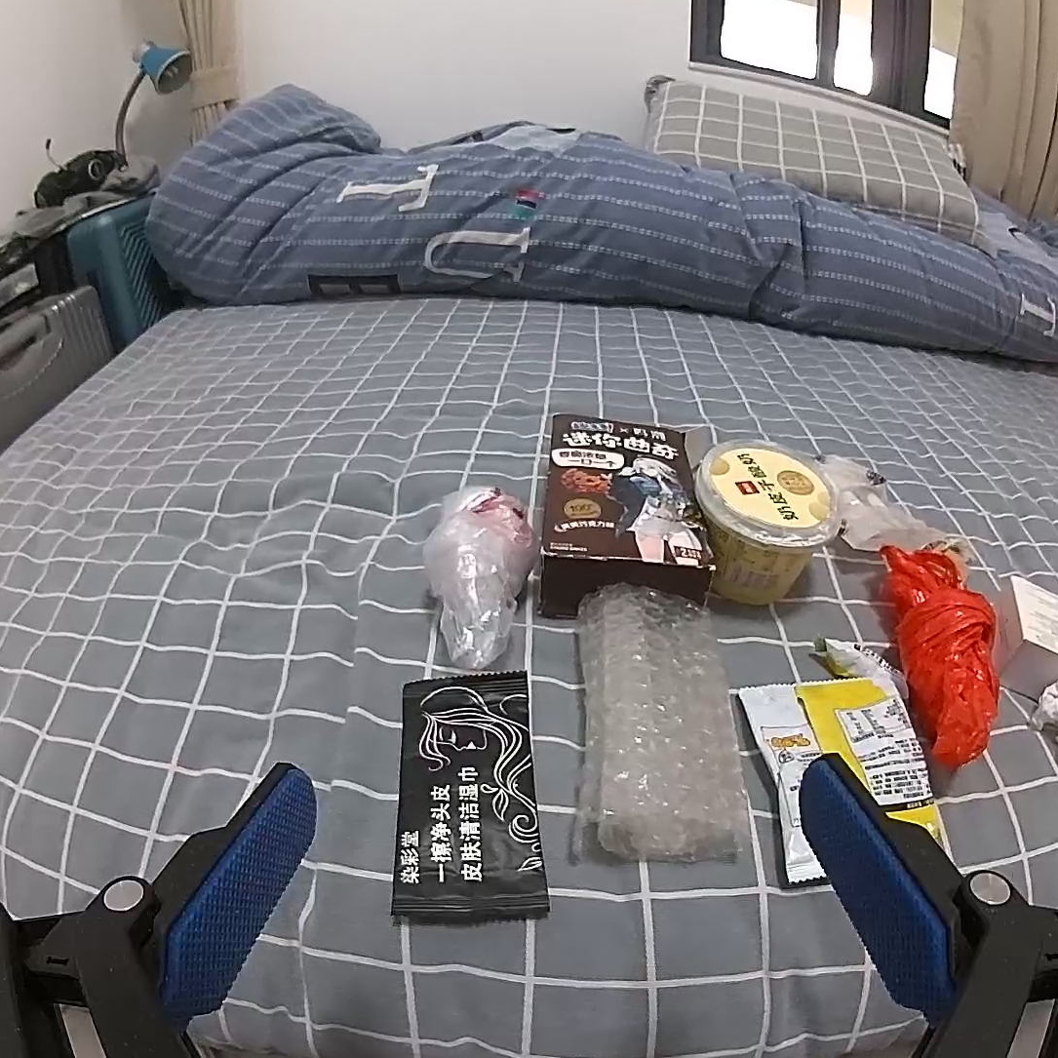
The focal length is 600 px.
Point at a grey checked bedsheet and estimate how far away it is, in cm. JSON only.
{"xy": [178, 593], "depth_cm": 32.7}
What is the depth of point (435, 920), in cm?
20.8
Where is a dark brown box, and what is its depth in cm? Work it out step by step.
Location: (622, 518)
Edges: (543, 514), (701, 520)
Apparent size = √((701 − 543)² + (520 − 514)²) = 158 px
Physical size ≈ 8.9 cm
Depth = focal length × physical size / apparent size = 600 × 8.9 / 158 = 33.8 cm
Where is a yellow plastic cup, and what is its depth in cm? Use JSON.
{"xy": [768, 509], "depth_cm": 30.8}
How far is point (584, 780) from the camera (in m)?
0.254
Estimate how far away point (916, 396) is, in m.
0.642
